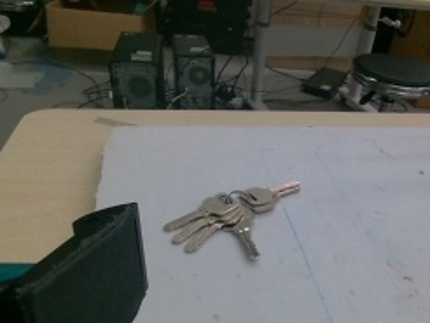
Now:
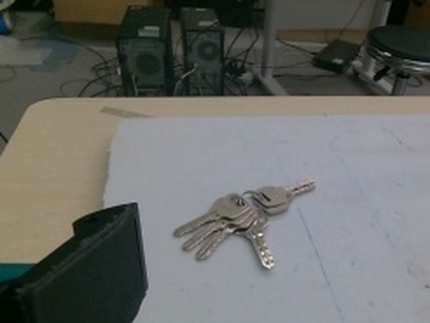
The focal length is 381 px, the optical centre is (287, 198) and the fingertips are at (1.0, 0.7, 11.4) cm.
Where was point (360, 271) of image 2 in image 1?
[342, 263]
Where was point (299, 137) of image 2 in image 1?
[285, 145]
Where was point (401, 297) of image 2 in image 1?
[381, 287]
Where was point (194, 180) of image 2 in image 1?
[184, 181]
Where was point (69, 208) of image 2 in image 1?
[62, 208]
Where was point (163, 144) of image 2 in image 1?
[154, 149]
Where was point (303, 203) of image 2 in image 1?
[288, 203]
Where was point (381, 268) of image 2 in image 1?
[362, 260]
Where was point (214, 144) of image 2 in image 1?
[203, 150]
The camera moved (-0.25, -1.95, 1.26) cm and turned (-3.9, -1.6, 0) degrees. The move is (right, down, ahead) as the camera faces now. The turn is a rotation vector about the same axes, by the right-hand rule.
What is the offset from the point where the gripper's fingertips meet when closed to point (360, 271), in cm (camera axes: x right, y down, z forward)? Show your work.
Match in image 1: (342, 263)
Lens distortion: small
Corrected for the turn = (342, 263) rotated by (3.9, 1.6, 0) degrees = (352, 237)
Disparity in y = 237 − 271 = -34 px
Pixels from centre = 237 − 198 = 39 px
Depth = (focal length × move down − pixels from centre × move ahead) ÷ disparity = (381 × (-1.95) − 39 × 1.26) ÷ (-34) = (-742.95 − 49.14) ÷ (-34) = -792.09 ÷ (-34) = 23.3 cm
Right of the camera = (x − centre x) × depth ÷ focal length = (360 − 287) × 23.3 ÷ 381 = 4.5 cm
Down from the camera = (y − centre y) × depth ÷ focal length = (271 − 198) × 23.3 ÷ 381 = 4.5 cm
Offset = (right, down, depth) − fingertips = (4.5, 4.5, 23.3) − (1.0, 0.7, 11.4) = (3.5, 3.8, 11.9) cm
Would the fingertips close on that exact spot? no
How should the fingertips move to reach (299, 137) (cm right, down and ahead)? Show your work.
Match in image 1: (285, 145)
Lens distortion: small
Corrected for the turn = (285, 145) rotated by (3.9, 1.6, 0) degrees = (296, 118)
Disparity in y = 118 − 137 = -19 px
Pixels from centre = 118 − 198 = -80 px
Depth = (focal length × move down − pixels from centre × move ahead) ÷ disparity = (381 × (-1.95) − (-80) × 1.26) ÷ (-19) = (-742.95 − (-100.8)) ÷ (-19) = -642.15 ÷ (-19) = 33.8 cm
Right of the camera = (x − centre x) × depth ÷ focal length = (299 − 287) × 33.8 ÷ 381 = 1.1 cm
Down from the camera = (y − centre y) × depth ÷ focal length = (137 − 198) × 33.8 ÷ 381 = -5.4 cm
Offset = (right, down, depth) − fingertips = (1.1, -5.4, 33.8) − (1.0, 0.7, 11.4) = (0.1, -6.1, 22.4) cm
Would the fingertips close on that exact spot? no
